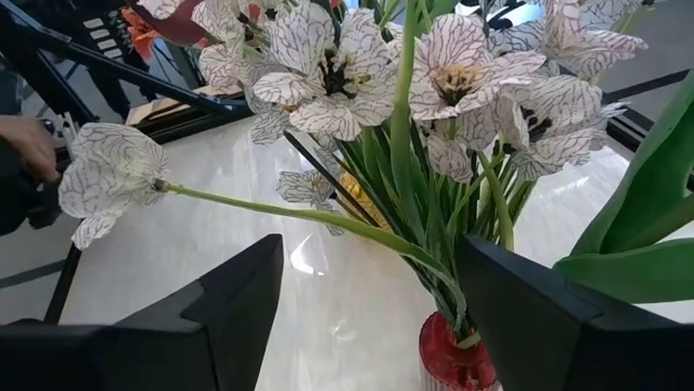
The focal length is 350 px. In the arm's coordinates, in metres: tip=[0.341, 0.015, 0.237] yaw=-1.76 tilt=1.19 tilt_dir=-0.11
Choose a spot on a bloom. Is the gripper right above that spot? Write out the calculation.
Bloom: pixel (336, 90)
Spot straight below the gripper: (379, 252)
Error right in the image ~ -0.003 m
Error up in the image ~ 0.012 m
Image right, in the arm's axes = (cos(yaw), sin(yaw)) = (cos(-1.76), sin(-1.76)) = (-0.188, -0.982)
Image up, in the arm's axes = (-sin(yaw), cos(yaw)) = (0.982, -0.188)
Move = error right * image right + error up * image up = -0.003 * (-0.188, -0.982) + 0.012 * (0.982, -0.188) = (0.012, 0.001) m
New position = tip + move = (0.341, 0.015) + (0.012, 0.001) = (0.353, 0.016) m
Length of the move = sqrt(0.012**2 + 0.001**2) = 0.012 m
Lined up (within 0.02 m)? 0.012 < 0.02, so yes
